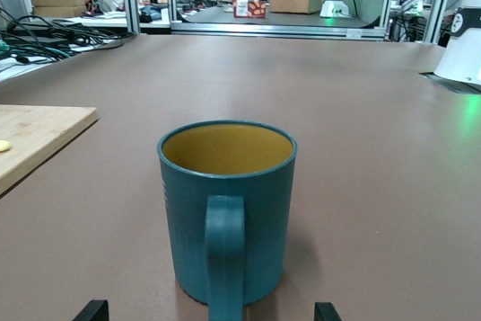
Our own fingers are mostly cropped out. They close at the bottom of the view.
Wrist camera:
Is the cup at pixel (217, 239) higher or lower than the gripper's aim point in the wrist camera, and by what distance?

Up: 1.4 inches.

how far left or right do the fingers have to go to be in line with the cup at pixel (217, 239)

Right: 0.1 inches.

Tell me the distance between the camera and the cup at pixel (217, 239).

About 6.2 inches.

